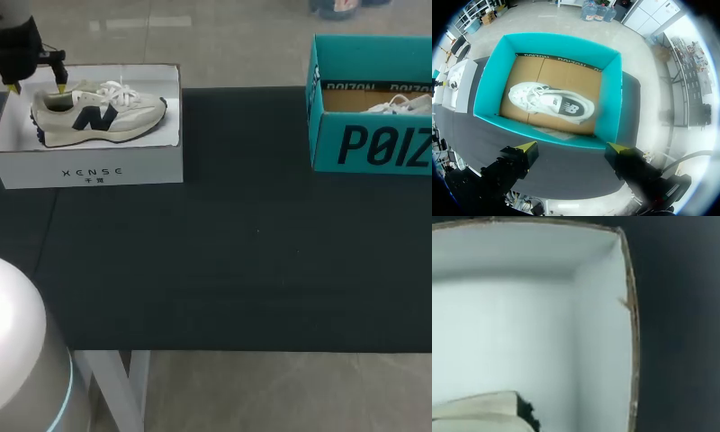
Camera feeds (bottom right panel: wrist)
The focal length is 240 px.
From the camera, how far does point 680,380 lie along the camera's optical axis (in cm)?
28.6

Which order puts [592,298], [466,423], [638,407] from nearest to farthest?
[466,423], [592,298], [638,407]

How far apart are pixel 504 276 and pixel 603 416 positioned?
0.524 feet

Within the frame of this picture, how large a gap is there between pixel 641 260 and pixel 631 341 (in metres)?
0.17

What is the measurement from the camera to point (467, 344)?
207mm

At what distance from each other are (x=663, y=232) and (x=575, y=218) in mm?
134

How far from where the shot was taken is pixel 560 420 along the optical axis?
0.744ft

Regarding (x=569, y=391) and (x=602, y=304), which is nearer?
(x=602, y=304)

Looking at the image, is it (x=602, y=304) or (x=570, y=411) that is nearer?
(x=602, y=304)

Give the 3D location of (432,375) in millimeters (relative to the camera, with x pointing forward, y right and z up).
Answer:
(191, -137, -45)

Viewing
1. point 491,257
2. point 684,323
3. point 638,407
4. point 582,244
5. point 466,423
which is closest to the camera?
point 466,423

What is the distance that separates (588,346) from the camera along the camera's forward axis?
218mm

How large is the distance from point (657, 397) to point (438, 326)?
10.16 inches

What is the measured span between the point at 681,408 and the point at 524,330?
227 millimetres

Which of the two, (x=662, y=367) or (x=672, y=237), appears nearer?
(x=662, y=367)

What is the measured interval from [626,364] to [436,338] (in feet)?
0.57

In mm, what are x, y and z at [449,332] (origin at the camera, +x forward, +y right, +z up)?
(202, -120, -4)

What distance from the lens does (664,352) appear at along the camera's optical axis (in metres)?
0.28

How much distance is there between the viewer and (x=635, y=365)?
0.485 ft

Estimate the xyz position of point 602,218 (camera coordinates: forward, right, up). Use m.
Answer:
(0.277, 0.042, 0.133)

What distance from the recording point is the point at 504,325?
22.0cm

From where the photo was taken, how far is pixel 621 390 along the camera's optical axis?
0.15 m

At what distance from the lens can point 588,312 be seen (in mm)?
217
